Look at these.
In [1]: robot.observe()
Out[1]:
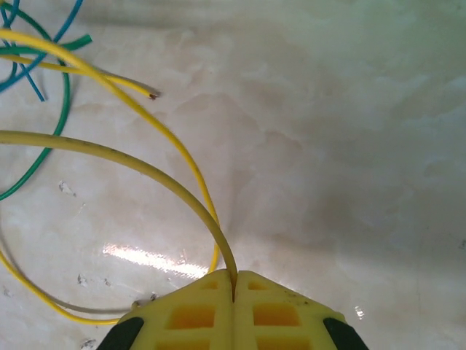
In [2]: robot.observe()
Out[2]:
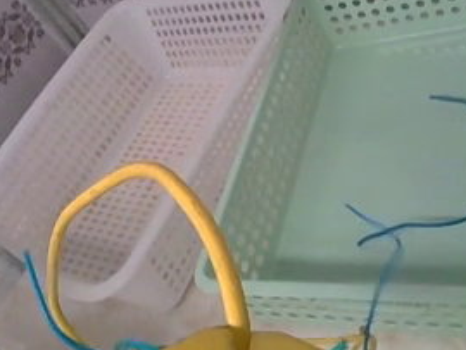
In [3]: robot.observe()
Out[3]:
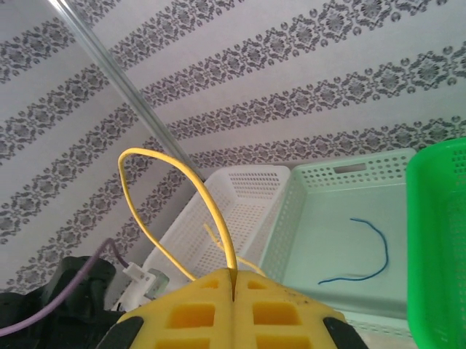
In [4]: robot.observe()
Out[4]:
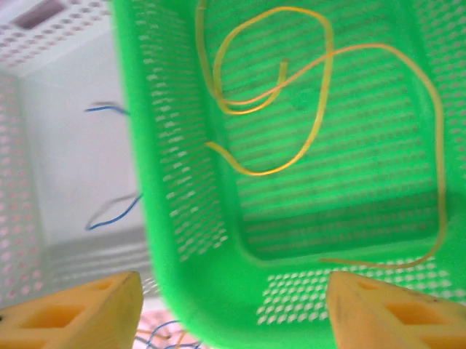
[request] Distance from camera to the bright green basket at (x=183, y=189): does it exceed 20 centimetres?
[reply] yes
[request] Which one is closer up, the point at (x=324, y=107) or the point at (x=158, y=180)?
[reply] The point at (x=158, y=180) is nearer the lens.
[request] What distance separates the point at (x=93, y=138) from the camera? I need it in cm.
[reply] Looks like 36.0 centimetres.
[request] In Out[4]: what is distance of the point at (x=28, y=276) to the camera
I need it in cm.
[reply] Its depth is about 34.6 centimetres.
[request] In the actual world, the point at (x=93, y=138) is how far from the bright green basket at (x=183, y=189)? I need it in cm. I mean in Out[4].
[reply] They're about 19.0 centimetres apart.
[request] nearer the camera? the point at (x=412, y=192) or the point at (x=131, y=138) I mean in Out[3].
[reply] the point at (x=412, y=192)
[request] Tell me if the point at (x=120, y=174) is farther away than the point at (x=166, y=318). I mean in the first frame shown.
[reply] yes
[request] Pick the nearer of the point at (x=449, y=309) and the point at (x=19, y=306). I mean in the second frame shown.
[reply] The point at (x=449, y=309) sits closer.
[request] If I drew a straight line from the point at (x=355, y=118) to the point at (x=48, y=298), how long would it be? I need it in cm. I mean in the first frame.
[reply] Roughly 19.7 centimetres in a straight line.
